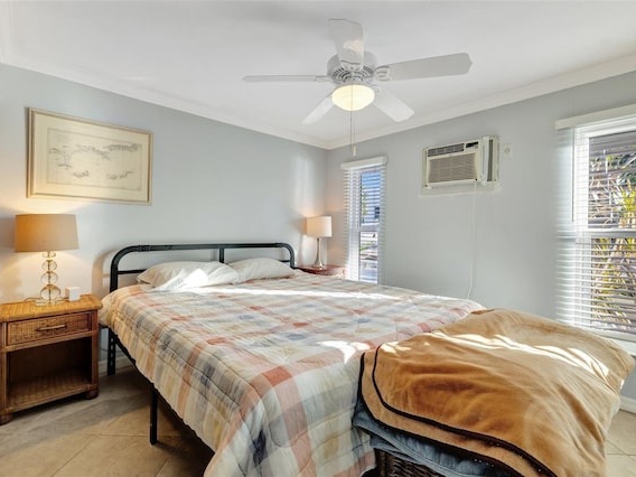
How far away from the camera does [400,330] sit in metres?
1.62

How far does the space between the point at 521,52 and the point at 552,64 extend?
13.8 inches

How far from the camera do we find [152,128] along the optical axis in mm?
2939

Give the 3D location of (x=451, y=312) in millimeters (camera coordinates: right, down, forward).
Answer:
(828, 460, 1989)

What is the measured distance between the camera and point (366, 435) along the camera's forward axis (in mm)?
1191

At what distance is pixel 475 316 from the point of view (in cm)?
177

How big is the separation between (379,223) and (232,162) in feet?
5.88

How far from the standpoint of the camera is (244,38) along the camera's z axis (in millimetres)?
2045

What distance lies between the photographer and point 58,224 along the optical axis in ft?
7.18

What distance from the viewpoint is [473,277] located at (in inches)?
117

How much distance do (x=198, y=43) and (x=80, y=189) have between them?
1.47 m

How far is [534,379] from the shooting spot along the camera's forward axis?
1.00m

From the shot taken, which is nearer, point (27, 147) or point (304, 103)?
point (27, 147)

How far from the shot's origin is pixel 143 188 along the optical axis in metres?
2.88

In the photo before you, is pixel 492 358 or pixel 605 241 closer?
pixel 492 358

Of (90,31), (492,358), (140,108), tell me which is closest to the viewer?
(492,358)

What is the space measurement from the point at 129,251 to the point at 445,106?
3.11 metres

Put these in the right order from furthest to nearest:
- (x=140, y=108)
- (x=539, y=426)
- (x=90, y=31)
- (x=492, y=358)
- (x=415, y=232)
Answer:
(x=415, y=232), (x=140, y=108), (x=90, y=31), (x=492, y=358), (x=539, y=426)

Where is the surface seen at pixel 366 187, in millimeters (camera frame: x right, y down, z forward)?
(613, -639, 4054)

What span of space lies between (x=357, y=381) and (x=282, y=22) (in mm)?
1934

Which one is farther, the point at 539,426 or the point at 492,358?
the point at 492,358

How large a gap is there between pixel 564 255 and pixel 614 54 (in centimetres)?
141

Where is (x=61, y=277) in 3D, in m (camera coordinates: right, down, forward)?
(-1.95, 0.29, 2.50)
